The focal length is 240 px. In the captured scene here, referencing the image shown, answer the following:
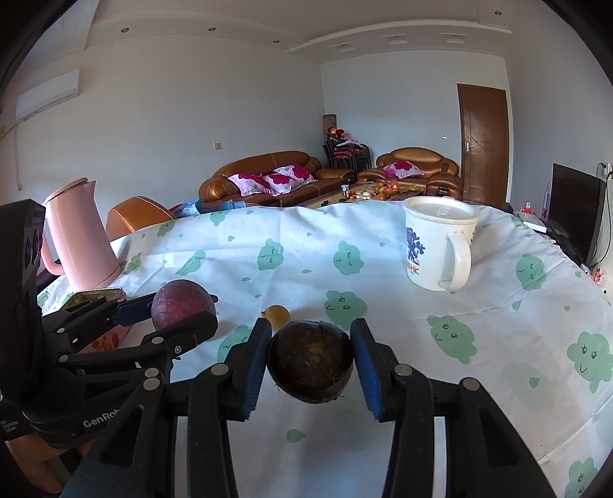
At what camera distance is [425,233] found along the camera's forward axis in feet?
0.76

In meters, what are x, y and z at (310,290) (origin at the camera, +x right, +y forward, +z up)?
(0.001, 0.284, -0.032)

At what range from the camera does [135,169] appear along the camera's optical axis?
182.1cm

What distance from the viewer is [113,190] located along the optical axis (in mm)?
1689

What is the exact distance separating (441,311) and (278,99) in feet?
13.08

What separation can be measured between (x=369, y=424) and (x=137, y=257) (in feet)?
1.70

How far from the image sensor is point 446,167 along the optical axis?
2.86 m

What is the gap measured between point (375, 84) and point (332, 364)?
464.0cm

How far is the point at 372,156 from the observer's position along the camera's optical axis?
3.92 m

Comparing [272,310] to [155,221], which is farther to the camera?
[155,221]

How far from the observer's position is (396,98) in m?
3.13

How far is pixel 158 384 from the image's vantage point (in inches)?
2.45

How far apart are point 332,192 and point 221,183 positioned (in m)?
1.40

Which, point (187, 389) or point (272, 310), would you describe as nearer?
point (187, 389)

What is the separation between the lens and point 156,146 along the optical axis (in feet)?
6.38

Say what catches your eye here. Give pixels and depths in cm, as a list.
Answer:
- brown fruit [309, 362]: 9.6 cm
- tablecloth [383, 307]: 24.3 cm

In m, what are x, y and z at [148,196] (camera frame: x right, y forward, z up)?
(-1.737, 2.026, 0.728)

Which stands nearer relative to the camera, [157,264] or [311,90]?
[157,264]
